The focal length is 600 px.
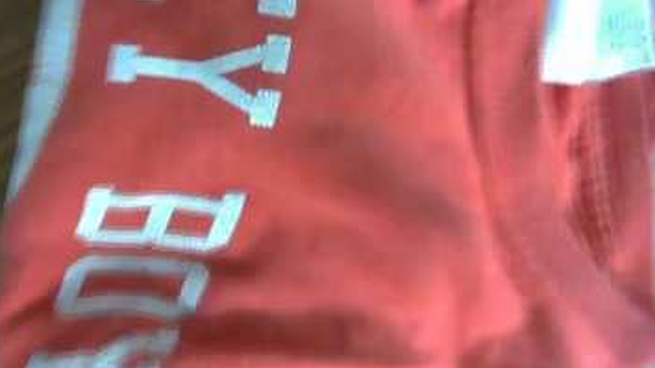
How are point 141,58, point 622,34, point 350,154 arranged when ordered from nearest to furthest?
1. point 141,58
2. point 350,154
3. point 622,34

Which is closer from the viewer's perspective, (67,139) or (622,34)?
(67,139)

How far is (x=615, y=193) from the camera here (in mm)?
212

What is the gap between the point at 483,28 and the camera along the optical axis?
18.2cm

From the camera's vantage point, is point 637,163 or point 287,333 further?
point 637,163

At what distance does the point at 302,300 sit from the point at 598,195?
0.108 m

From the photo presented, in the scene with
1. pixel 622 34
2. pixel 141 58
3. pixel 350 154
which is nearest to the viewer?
pixel 141 58

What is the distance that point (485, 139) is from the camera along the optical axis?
18.9cm

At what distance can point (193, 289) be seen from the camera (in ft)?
0.535

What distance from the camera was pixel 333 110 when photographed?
0.161 m

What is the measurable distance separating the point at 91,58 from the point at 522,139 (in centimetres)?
12.7

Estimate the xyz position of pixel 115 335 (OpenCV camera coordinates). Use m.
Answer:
(-0.057, 0.041, 0.154)

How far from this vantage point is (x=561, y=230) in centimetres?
20.0

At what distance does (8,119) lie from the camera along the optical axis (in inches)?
6.55

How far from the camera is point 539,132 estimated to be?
0.192m

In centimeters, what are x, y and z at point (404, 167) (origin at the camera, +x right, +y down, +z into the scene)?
(2.1, -0.4, 17.4)

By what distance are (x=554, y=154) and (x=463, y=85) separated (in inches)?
1.52

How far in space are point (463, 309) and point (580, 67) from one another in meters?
0.082

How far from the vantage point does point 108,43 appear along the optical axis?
140 mm

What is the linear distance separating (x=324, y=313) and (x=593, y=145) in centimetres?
10.7

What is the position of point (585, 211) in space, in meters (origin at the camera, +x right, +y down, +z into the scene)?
(0.084, 0.010, 0.209)

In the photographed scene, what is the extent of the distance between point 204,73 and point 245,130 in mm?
18
